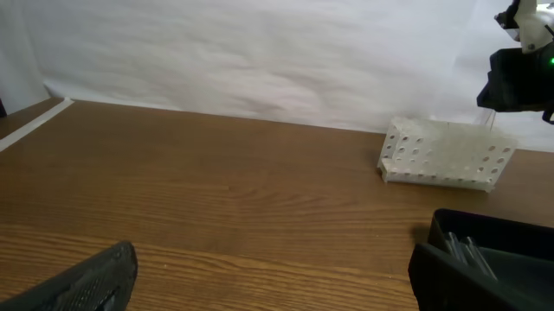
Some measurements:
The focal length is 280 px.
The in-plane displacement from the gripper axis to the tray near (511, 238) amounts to 274 mm right and 162 mm down.
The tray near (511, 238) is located 376 mm from the end effector's fingertips.
